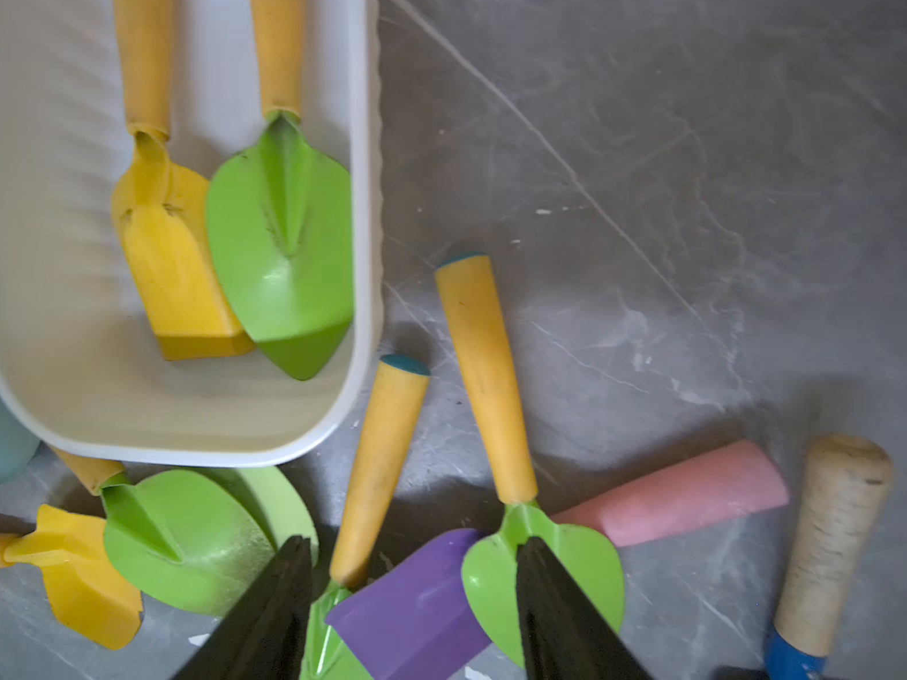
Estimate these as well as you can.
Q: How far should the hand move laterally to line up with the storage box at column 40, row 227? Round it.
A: 6 inches left.
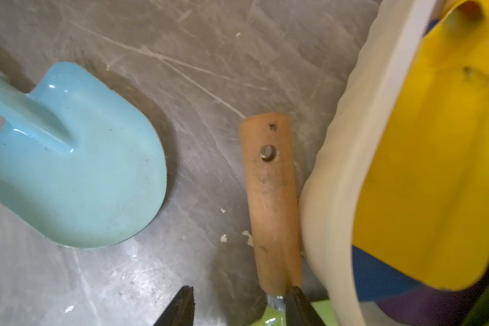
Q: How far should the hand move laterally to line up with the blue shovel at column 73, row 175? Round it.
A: 4 inches left.
